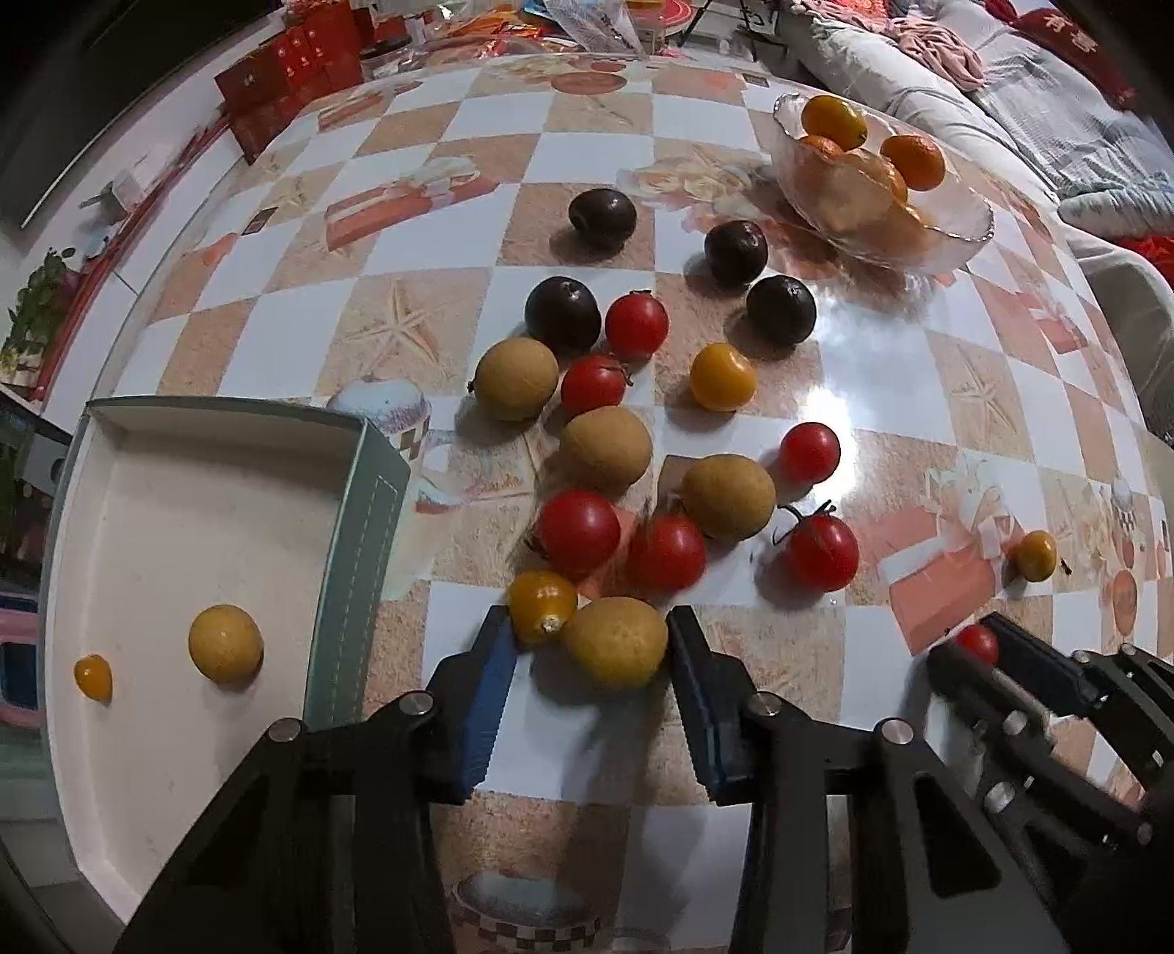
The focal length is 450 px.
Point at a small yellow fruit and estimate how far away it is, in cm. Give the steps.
Location: (541, 606)
Edges: (509, 613), (577, 595)
Size in the image = sqrt((577 - 509)^2 + (613 - 595)^2) = 70 px
Actual size: about 1.9 cm
Depth = focal length * actual size / size in the image = 450 * 1.9 / 70 = 12.2 cm
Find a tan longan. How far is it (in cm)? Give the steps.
Location: (615, 643)
Edges: (585, 674), (652, 606)
Size in the image = sqrt((652 - 585)^2 + (674 - 606)^2) = 95 px
Actual size: about 2.4 cm
Depth = focal length * actual size / size in the image = 450 * 2.4 / 95 = 11.4 cm
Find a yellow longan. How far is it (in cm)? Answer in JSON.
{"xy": [224, 643], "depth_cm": 10.0}
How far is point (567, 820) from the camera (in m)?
0.11
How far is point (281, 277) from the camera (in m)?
0.17
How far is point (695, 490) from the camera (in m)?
0.12
